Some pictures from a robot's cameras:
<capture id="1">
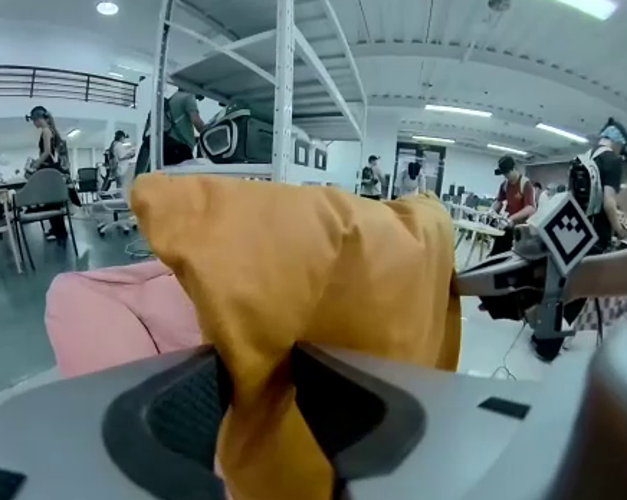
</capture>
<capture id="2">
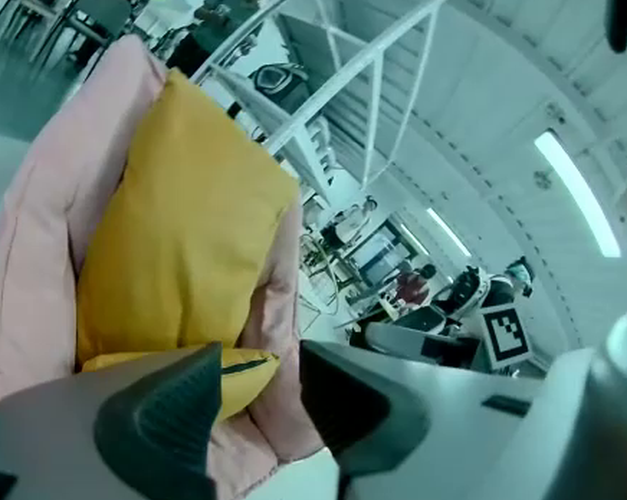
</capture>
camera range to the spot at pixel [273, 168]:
0.433 meters
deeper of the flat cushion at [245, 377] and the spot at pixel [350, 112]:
the spot at pixel [350, 112]
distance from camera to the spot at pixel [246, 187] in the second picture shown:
0.369 meters
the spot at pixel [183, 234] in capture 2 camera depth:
0.274 meters
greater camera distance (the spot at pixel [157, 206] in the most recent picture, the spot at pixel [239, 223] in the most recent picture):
the spot at pixel [239, 223] in the most recent picture
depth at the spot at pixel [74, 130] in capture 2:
0.139 meters
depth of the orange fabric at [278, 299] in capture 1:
0.100 meters
